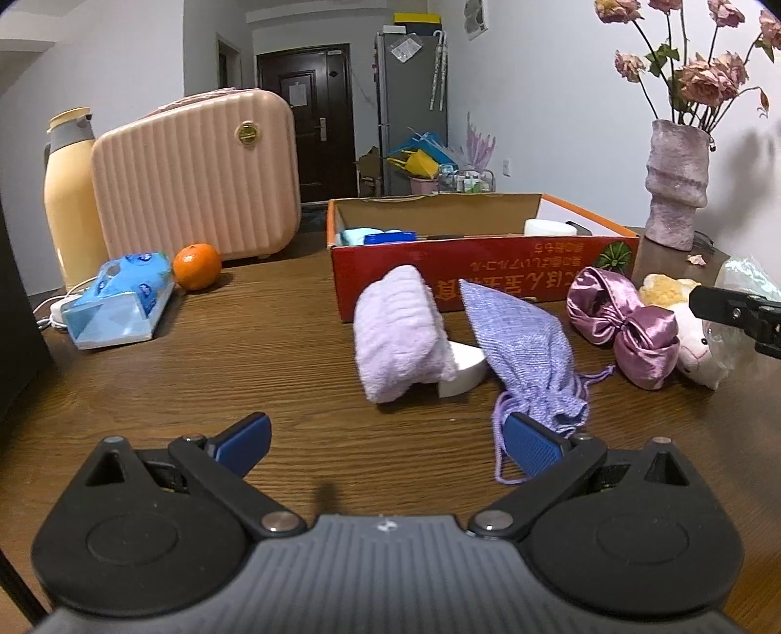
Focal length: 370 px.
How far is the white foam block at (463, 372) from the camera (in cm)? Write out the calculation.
Real size ≈ 3.5 cm
Endpoints: (458, 395), (471, 346)
Size in pixels = sqrt((471 - 458)^2 + (395 - 346)^2) = 51 px
Depth = focal length * real size / size in pixels = 370 * 3.5 / 51 = 25.4 cm
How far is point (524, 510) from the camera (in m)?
0.062
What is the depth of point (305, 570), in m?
0.046
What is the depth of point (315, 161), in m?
4.339
